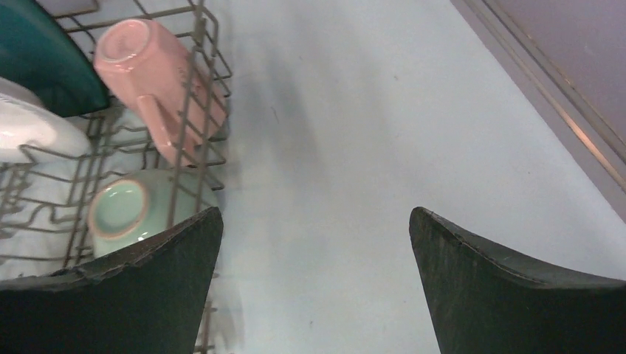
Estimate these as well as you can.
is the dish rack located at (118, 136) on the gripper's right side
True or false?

False

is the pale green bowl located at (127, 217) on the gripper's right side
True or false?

False

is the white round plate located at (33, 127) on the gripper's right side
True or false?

False

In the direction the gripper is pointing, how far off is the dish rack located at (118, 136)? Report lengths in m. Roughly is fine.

0.19 m

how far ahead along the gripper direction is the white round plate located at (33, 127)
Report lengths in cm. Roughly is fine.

17 cm

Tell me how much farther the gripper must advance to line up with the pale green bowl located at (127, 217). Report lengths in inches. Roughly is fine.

2 in

